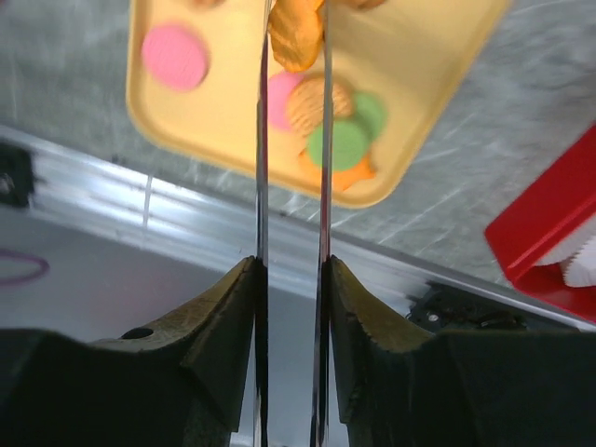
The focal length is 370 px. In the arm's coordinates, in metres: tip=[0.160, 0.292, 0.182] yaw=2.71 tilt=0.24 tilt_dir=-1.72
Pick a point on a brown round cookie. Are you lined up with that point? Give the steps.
Brown round cookie: at (304, 101)
Going straight down, the gripper lands at: (313, 129)
Error right in the picture ≈ -0.007 m
Error up in the picture ≈ 0.017 m
Picture right, in the arm's axes = (cos(yaw), sin(yaw)) = (cos(2.71), sin(2.71)) = (-0.908, 0.418)
Picture up, in the arm's axes = (-sin(yaw), cos(yaw)) = (-0.418, -0.908)
Move = error right × picture right + error up × picture up = -0.007 × (-0.908, 0.418) + 0.017 × (-0.418, -0.908) = (-0.001, -0.018) m
Target = tip + move = (0.160, 0.292) + (-0.001, -0.018) = (0.159, 0.274) m
Distance to move = √((-0.001)² + (-0.018)²) = 0.018 m
Lined up (within 0.02 m)? 0.018 < 0.02, so yes
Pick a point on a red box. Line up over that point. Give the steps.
Red box: at (557, 202)
Going straight down, the gripper lands at: (313, 129)
Error right in the picture ≈ 0.190 m
Error up in the picture ≈ -0.054 m
Picture right, in the arm's axes = (cos(yaw), sin(yaw)) = (cos(2.71), sin(2.71)) = (-0.908, 0.418)
Picture up, in the arm's axes = (-sin(yaw), cos(yaw)) = (-0.418, -0.908)
Move = error right × picture right + error up × picture up = 0.190 × (-0.908, 0.418) + (-0.054) × (-0.418, -0.908) = (-0.150, 0.128) m
Target = tip + move = (0.160, 0.292) + (-0.150, 0.128) = (0.010, 0.420) m
Distance to move = √((-0.150)² + 0.128²) = 0.197 m
Lined up before moving (within 0.02 m)? 0.197 ≥ 0.02, so no
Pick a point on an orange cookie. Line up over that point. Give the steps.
Orange cookie: at (294, 20)
Going straight down, the gripper lands at: (313, 129)
Error right in the picture ≈ -0.010 m
Error up in the picture ≈ 0.071 m
Picture right, in the arm's axes = (cos(yaw), sin(yaw)) = (cos(2.71), sin(2.71)) = (-0.908, 0.418)
Picture up, in the arm's axes = (-sin(yaw), cos(yaw)) = (-0.418, -0.908)
Move = error right × picture right + error up × picture up = -0.010 × (-0.908, 0.418) + 0.071 × (-0.418, -0.908) = (-0.021, -0.069) m
Target = tip + move = (0.160, 0.292) + (-0.021, -0.069) = (0.139, 0.223) m
Distance to move = √((-0.021)² + (-0.069)²) = 0.072 m
Lined up before moving (within 0.02 m)? 0.072 ≥ 0.02, so no
